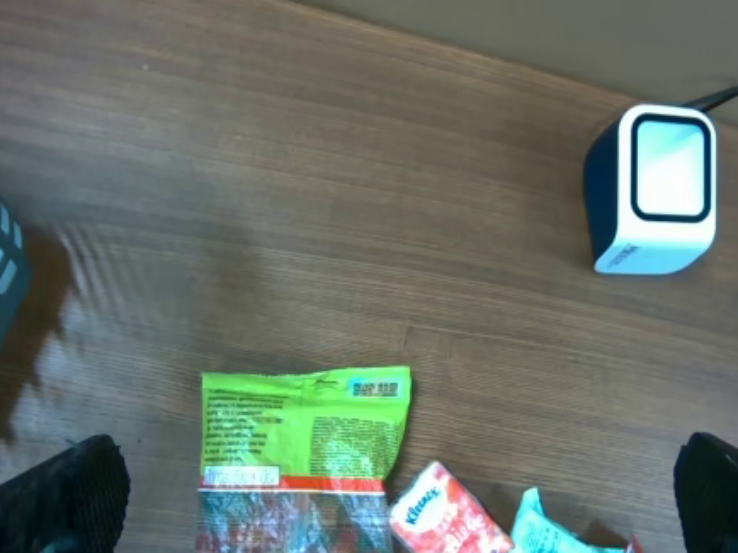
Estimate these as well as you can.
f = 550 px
left/right distance from the fingertips to the green snack bag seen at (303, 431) -> 2.6 inches left
left/right distance from the fingertips to the red packet -> 1.0 inches right
left/right distance from the fingertips to the white barcode scanner -> 7.6 inches right
What is the projected distance from the fingertips to the green snack bag along the approach direction? -> Roughly 8.2 inches
Going 7 inches along the direction the fingers point: short of the white barcode scanner still? (Y/N) -> Y
